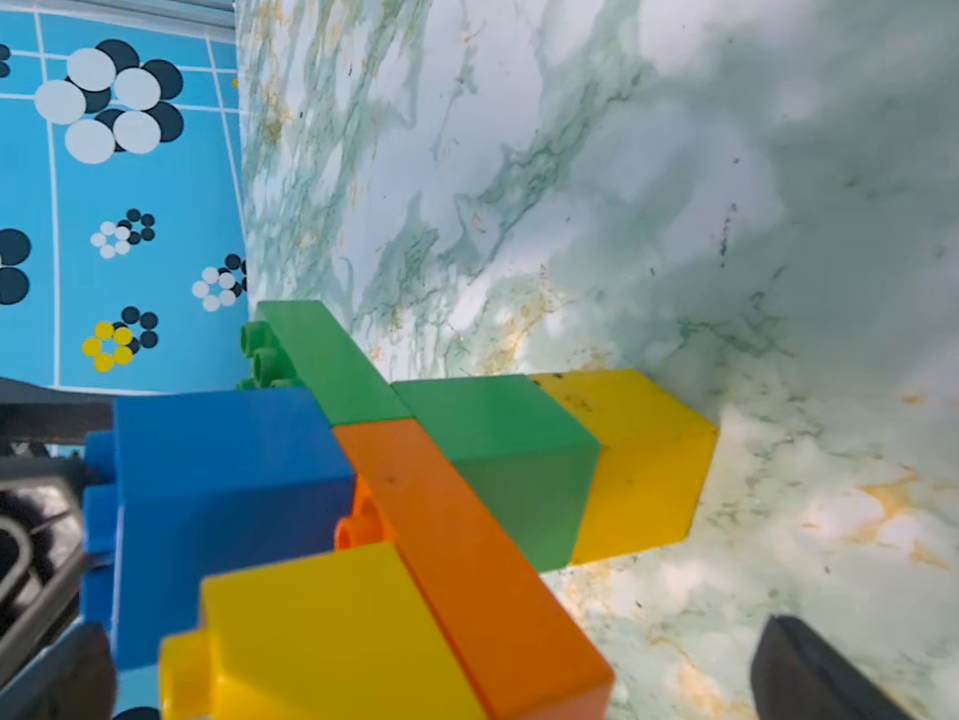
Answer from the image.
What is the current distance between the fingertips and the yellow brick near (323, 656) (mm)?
19 mm
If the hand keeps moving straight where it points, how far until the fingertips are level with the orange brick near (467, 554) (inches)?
0.4 in
